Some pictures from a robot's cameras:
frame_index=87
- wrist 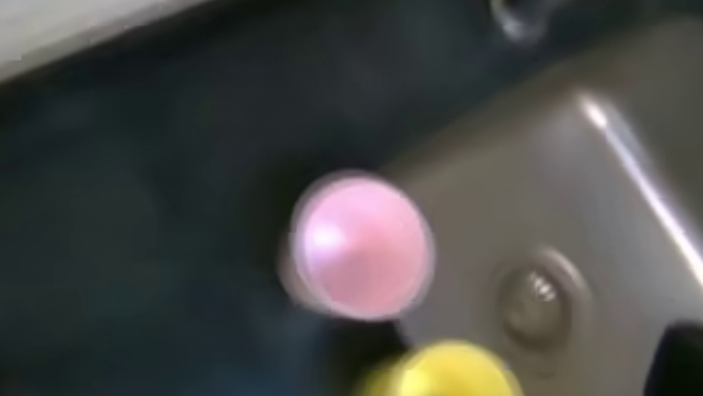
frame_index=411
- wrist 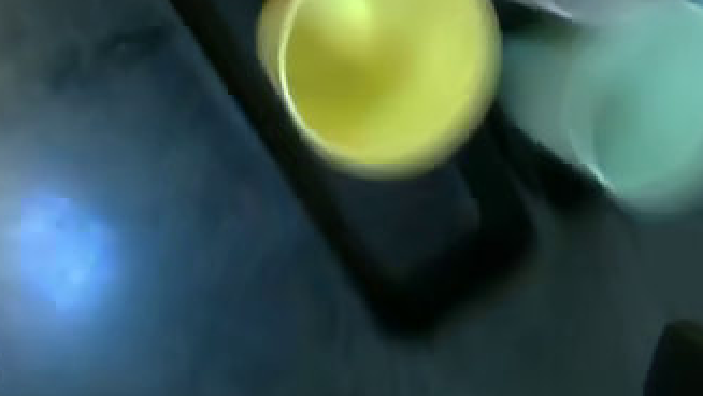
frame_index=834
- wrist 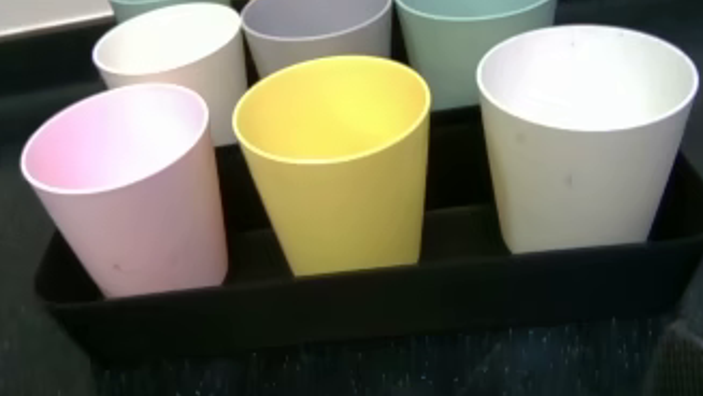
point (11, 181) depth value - 40.1 centimeters.
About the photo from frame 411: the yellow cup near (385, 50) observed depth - 26.8 centimeters.
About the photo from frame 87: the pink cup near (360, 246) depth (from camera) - 41.2 centimeters.
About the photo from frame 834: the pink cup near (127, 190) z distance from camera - 24.2 centimeters.
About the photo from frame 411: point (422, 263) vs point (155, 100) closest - Point (155, 100).
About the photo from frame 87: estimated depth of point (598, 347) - 53.2 centimeters.
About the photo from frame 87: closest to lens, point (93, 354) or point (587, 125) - Point (93, 354).
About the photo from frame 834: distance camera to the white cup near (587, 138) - 23.4 centimeters.
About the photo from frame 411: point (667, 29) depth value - 26.3 centimeters.
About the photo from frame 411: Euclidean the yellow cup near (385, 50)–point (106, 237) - 14.4 centimeters.
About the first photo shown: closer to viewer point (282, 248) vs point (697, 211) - Point (282, 248).
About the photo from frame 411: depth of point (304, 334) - 34.5 centimeters.
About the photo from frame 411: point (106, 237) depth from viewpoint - 29.6 centimeters.
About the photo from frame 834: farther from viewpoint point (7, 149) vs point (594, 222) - Point (7, 149).
